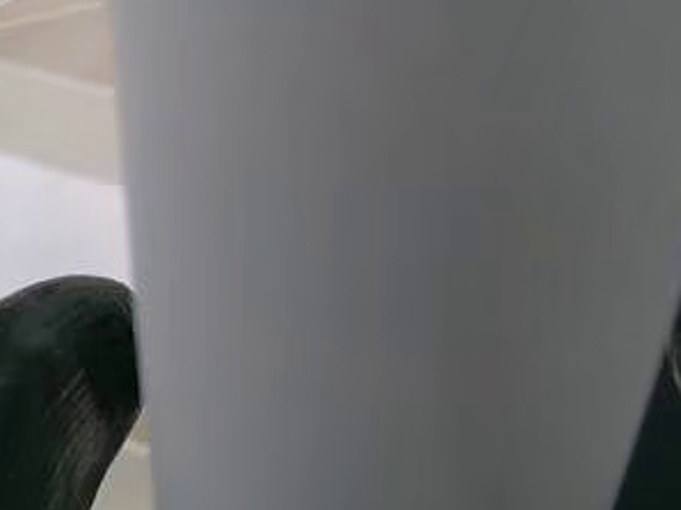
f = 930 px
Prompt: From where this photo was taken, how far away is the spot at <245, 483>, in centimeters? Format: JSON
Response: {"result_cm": 6.0}

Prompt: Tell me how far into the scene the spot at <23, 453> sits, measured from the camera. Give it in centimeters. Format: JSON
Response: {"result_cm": 6.9}

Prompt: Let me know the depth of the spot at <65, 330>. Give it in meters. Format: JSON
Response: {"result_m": 0.078}

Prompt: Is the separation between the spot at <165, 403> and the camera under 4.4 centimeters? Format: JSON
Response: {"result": false}

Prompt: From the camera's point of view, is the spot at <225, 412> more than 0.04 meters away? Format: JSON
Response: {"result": true}

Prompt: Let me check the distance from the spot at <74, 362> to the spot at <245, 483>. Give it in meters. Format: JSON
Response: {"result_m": 0.024}

